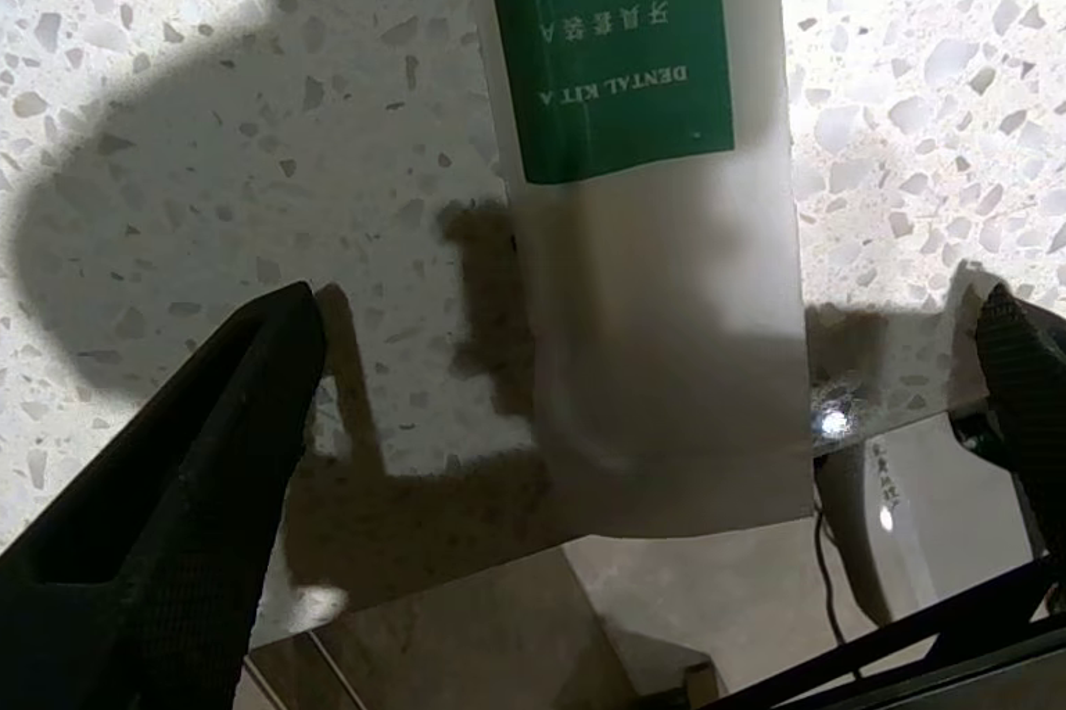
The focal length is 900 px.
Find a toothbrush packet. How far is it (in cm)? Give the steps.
Location: (648, 201)
Edges: (511, 199), (792, 182)
Size in the image = √((792 - 511)² + (199 - 182)²) = 282 px
Physical size ≈ 3.9 cm
Depth = focal length × physical size / size in the image = 900 × 3.9 / 282 = 12.4 cm
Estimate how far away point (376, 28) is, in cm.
11.9
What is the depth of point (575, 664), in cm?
117.8
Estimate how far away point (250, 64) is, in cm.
12.1
